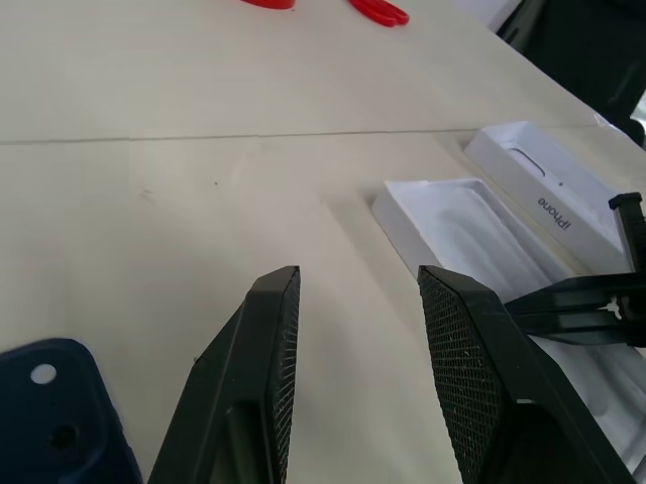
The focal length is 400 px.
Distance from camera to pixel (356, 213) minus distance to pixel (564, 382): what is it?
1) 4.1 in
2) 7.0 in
2) 7.0 in
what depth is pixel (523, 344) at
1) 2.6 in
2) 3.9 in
1) 2.6 in
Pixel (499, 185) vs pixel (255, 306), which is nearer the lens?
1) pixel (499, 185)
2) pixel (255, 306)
2) pixel (255, 306)
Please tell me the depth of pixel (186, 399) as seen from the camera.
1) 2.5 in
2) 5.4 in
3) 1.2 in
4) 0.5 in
1) 2.5 in
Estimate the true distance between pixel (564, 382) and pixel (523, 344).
0.3 in.
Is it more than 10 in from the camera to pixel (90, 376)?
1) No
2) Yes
1) No
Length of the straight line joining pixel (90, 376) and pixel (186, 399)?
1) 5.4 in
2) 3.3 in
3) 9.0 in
2) 3.3 in
